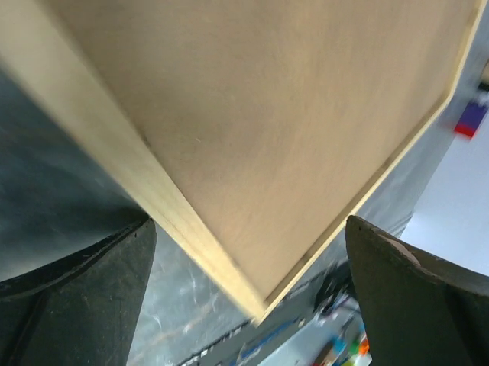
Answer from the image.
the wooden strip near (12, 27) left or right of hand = left
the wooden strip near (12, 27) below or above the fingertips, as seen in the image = above
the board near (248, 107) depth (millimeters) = 155
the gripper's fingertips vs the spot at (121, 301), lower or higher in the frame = higher
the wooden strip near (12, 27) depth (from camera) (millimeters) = 79
